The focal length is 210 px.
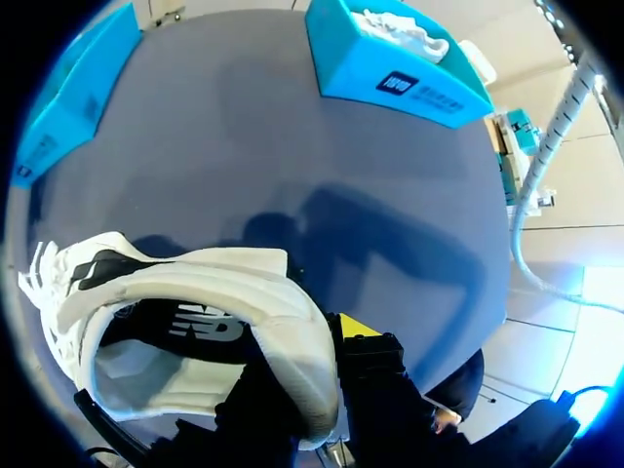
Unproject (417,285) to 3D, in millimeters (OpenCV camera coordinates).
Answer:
(163, 80, 333)

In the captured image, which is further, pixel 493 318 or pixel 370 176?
pixel 493 318

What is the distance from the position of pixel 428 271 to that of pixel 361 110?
31.0cm

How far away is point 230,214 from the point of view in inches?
9.07

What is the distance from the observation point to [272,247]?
0.248 m

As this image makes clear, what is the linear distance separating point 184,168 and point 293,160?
0.488ft

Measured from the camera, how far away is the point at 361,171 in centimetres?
29.4

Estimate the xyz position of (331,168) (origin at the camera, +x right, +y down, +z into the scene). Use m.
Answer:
(0.009, -0.101, 0.277)

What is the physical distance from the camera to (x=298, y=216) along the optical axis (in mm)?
260

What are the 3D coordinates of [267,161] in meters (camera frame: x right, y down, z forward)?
(-0.076, -0.102, 0.246)

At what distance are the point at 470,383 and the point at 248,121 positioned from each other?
3.452 feet

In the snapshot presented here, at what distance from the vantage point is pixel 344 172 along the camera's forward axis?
284mm

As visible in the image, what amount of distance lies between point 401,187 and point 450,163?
18.8cm

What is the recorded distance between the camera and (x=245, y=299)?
0.245ft

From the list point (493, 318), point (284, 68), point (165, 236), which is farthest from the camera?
point (493, 318)

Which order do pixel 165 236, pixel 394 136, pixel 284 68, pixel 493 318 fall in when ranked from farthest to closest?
1. pixel 493 318
2. pixel 394 136
3. pixel 284 68
4. pixel 165 236

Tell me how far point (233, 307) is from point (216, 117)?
0.270 metres

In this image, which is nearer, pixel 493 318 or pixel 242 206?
pixel 242 206

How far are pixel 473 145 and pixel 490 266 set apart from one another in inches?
13.86

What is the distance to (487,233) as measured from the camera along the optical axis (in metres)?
0.440

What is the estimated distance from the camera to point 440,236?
35.5 cm

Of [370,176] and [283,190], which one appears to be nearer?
[283,190]

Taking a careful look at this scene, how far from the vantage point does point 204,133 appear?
0.702 ft
